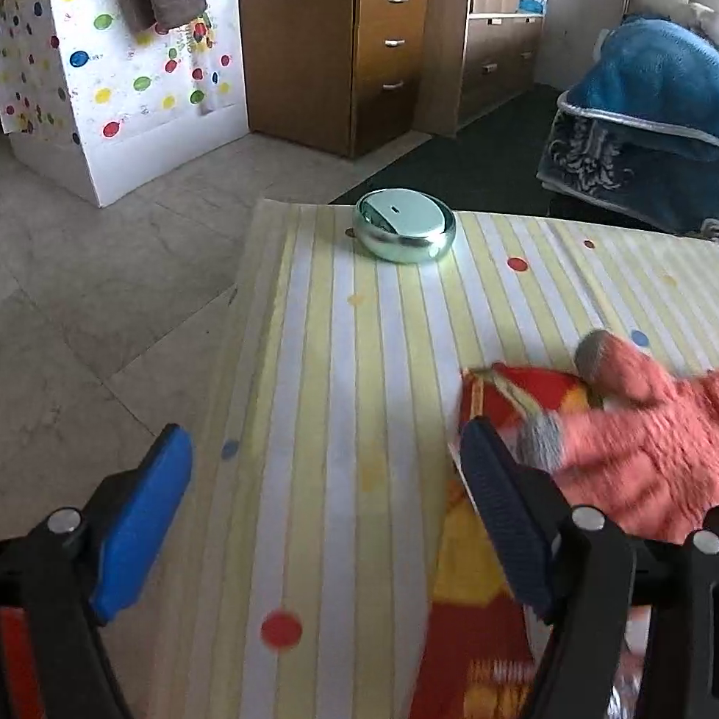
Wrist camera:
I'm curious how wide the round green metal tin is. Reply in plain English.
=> Measured across, the round green metal tin comes to 70 mm.
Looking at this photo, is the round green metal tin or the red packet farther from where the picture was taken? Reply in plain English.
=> In terms of distance to the camera, between the round green metal tin and the red packet the larger belongs to the round green metal tin.
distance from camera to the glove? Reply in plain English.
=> The glove appears at a camera distance of 157 mm.
